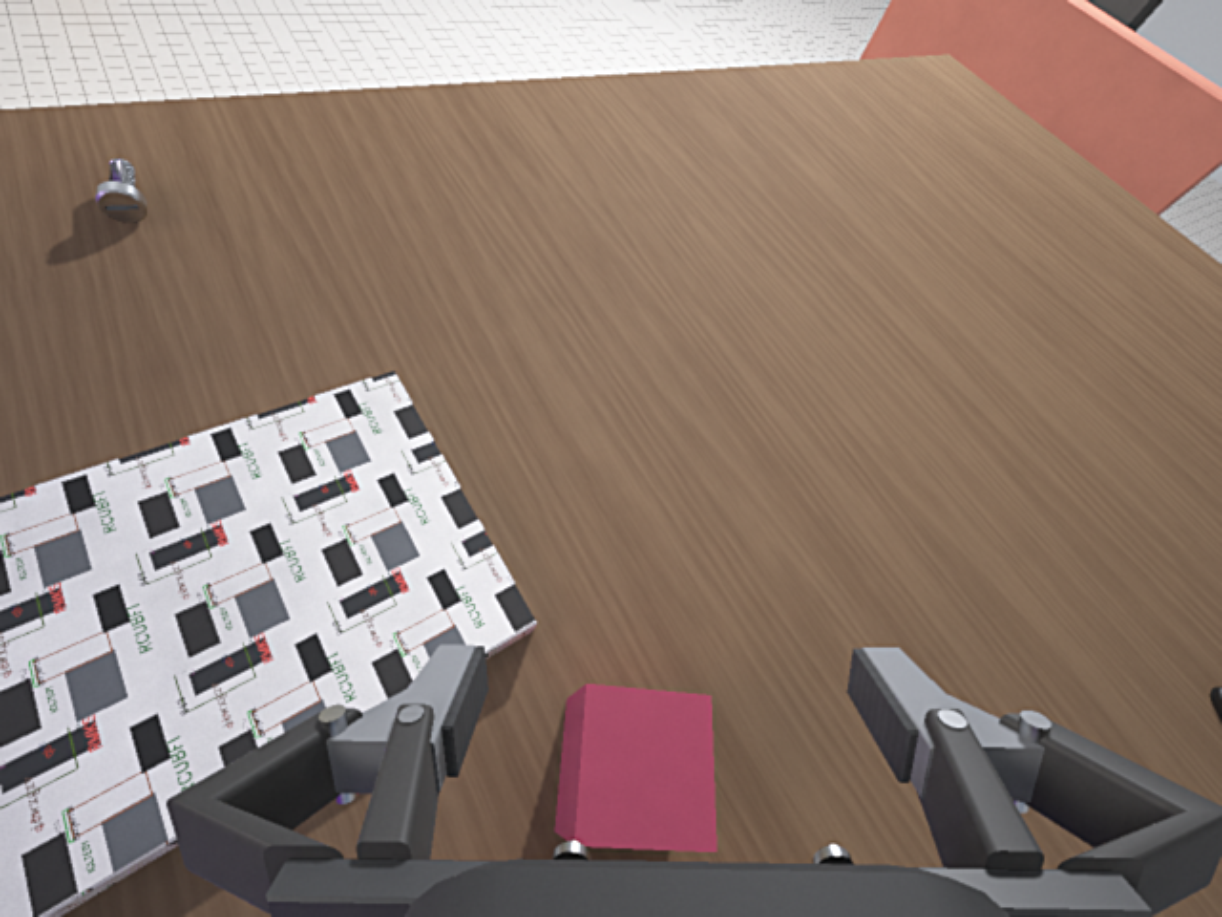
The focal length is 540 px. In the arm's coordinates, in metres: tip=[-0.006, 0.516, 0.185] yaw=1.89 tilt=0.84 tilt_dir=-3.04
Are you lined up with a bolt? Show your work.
Bolt: pixel (121, 193)
Where the gripper would land if it went straight down: (593, 706)
Error right in the picture ~ -0.282 m
Error up in the picture ~ 0.265 m
Picture right, in the arm's axes = (cos(yaw), sin(yaw)) = (cos(1.89), sin(1.89)) = (-0.314, 0.949)
Picture up, in the arm's axes = (-sin(yaw), cos(yaw)) = (-0.949, -0.314)
Move = error right * picture right + error up * picture up = -0.282 * (-0.314, 0.949) + 0.265 * (-0.949, -0.314) = (-0.163, -0.351) m
Goal = tip + move = (-0.006, 0.516) + (-0.163, -0.351) = (-0.169, 0.165) m
Distance to move = sqrt((-0.163)**2 + (-0.351)**2) = 0.387 m
Lined up (within 0.02 m)? 0.387 >= 0.02, so no
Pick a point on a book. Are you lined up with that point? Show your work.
Book: pixel (218, 618)
Where the gripper would land if it went straight down: (593, 706)
Error right in the picture ~ -0.152 m
Error up in the picture ~ 0.031 m
Picture right, in the arm's axes = (cos(yaw), sin(yaw)) = (cos(1.89), sin(1.89)) = (-0.314, 0.949)
Picture up, in the arm's axes = (-sin(yaw), cos(yaw)) = (-0.949, -0.314)
Move = error right * picture right + error up * picture up = -0.152 * (-0.314, 0.949) + 0.031 * (-0.949, -0.314) = (0.018, -0.154) m
Goal = tip + move = (-0.006, 0.516) + (0.018, -0.154) = (0.012, 0.362) m
Distance to move = sqrt(0.018**2 + (-0.154)**2) = 0.155 m
Lined up (within 0.02 m)? 0.155 >= 0.02, so no
